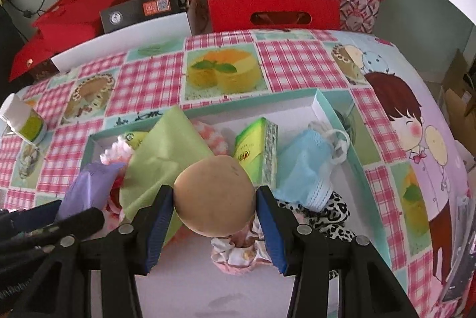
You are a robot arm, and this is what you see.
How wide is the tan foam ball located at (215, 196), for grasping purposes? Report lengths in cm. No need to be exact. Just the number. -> 5
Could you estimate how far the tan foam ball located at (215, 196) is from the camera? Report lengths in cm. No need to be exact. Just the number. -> 11
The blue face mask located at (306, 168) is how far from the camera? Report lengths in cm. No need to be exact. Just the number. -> 16
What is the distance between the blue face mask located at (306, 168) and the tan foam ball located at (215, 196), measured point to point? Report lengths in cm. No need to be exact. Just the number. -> 9
